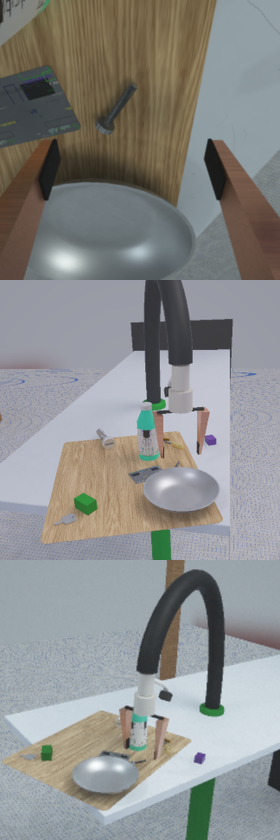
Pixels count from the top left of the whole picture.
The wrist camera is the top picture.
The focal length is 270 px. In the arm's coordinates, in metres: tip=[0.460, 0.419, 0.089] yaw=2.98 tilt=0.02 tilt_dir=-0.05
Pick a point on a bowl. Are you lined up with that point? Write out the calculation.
Bowl: at (109, 233)
Where the gripper would land: (133, 110)
Error right in the picture ≈ -0.024 m
Error up in the picture ≈ -0.148 m
Picture right, in the arm's axes = (cos(yaw), sin(yaw)) = (cos(2.98), sin(2.98)) = (-0.987, 0.161)
Picture up, in the arm's axes = (-sin(yaw), cos(yaw)) = (-0.161, -0.987)
Move = error right × picture right + error up × picture up = -0.024 × (-0.987, 0.161) + (-0.148) × (-0.161, -0.987) = (0.048, 0.142) m
Target = tip + move = (0.460, 0.419) + (0.048, 0.142) = (0.508, 0.561) m
Distance to move = √(0.048² + 0.142²) = 0.150 m
Lined up (within 0.02 m)? 0.150 ≥ 0.02, so no
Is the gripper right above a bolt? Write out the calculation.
Bolt: at (107, 122)
Where the gripper would land: (133, 110)
Error right in the picture ≈ -0.018 m
Error up in the picture ≈ -0.004 m
Picture right, in the arm's axes = (cos(yaw), sin(yaw)) = (cos(2.98), sin(2.98)) = (-0.987, 0.161)
Picture up, in the arm's axes = (-sin(yaw), cos(yaw)) = (-0.161, -0.987)
Move = error right × picture right + error up × picture up = -0.018 × (-0.987, 0.161) + (-0.004) × (-0.161, -0.987) = (0.018, 0.001) m
Target = tip + move = (0.460, 0.419) + (0.018, 0.001) = (0.478, 0.420) m
Distance to move = √(0.018² + 0.001²) = 0.018 m
Lined up (within 0.02 m)? 0.018 < 0.02, so yes
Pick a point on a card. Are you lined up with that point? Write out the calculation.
Card: at (13, 109)
Where the gripper would land: (133, 110)
Error right in the picture ≈ -0.086 m
Error up in the picture ≈ 0.000 m
Picture right, in the arm's axes = (cos(yaw), sin(yaw)) = (cos(2.98), sin(2.98)) = (-0.987, 0.161)
Picture up, in the arm's axes = (-sin(yaw), cos(yaw)) = (-0.161, -0.987)
Move = error right × picture right + error up × picture up = -0.086 × (-0.987, 0.161) + 0.000 × (-0.161, -0.987) = (0.085, -0.014) m
Target = tip + move = (0.460, 0.419) + (0.085, -0.014) = (0.545, 0.405) m
Distance to move = √(0.085² + (-0.014)²) = 0.086 m
Lined up (within 0.02 m)? 0.086 ≥ 0.02, so no
